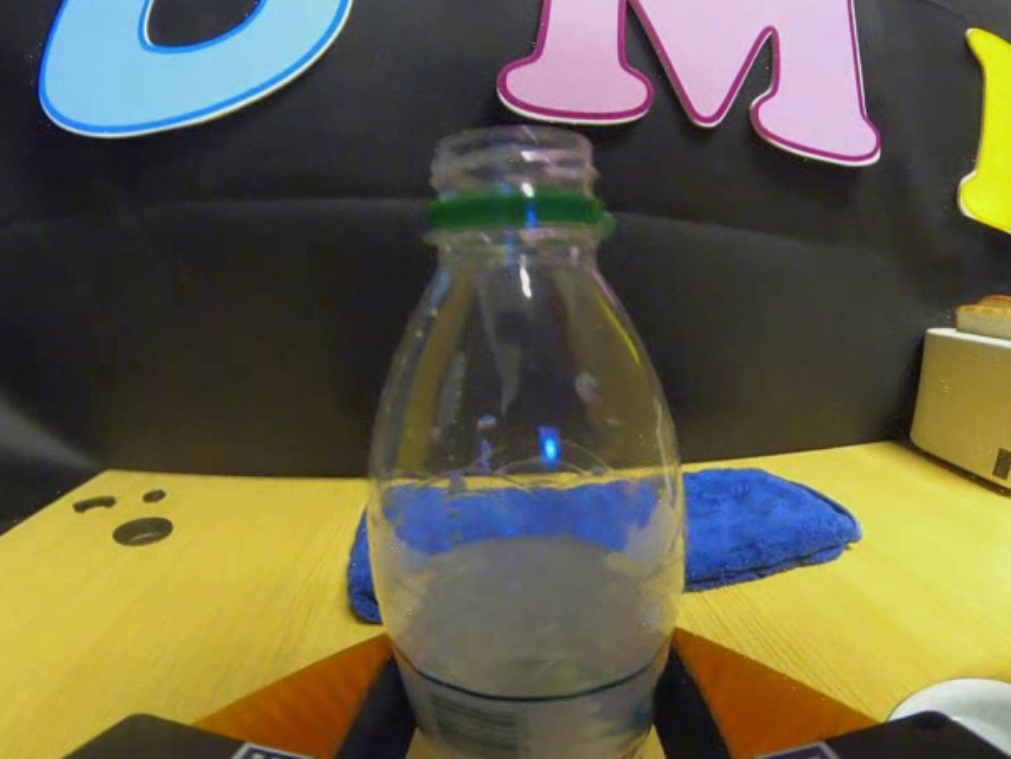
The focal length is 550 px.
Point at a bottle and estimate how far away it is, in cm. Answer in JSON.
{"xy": [525, 509], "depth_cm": 7.8}
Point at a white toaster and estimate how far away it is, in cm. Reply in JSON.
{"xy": [996, 379], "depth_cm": 41.0}
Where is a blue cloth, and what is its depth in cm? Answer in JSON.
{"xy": [771, 525], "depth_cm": 35.1}
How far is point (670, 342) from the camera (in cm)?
44.9
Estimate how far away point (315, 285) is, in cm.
37.9
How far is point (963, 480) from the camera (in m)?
0.443
